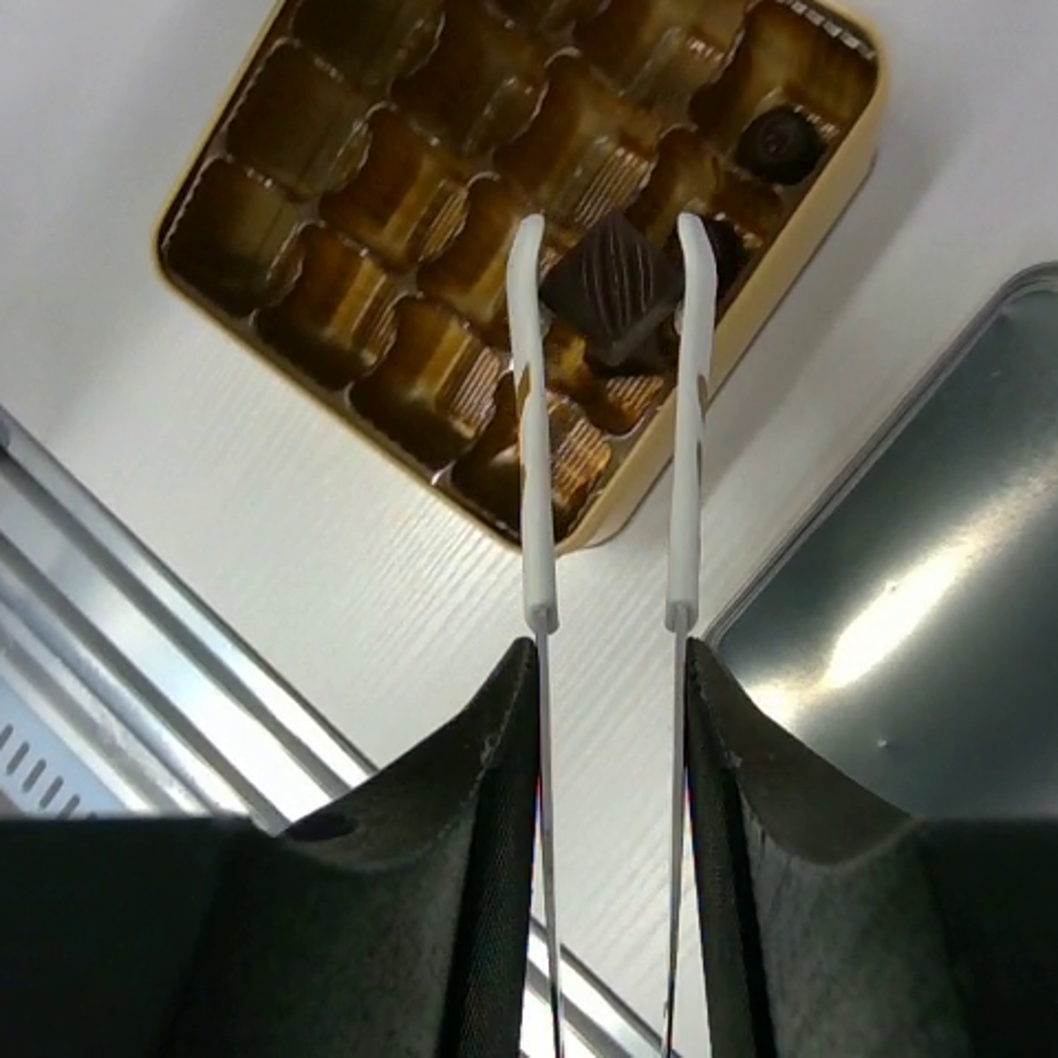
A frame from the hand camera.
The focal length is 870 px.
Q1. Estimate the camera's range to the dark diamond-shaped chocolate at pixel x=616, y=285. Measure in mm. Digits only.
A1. 192

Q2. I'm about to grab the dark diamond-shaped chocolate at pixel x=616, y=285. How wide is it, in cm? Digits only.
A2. 2.6

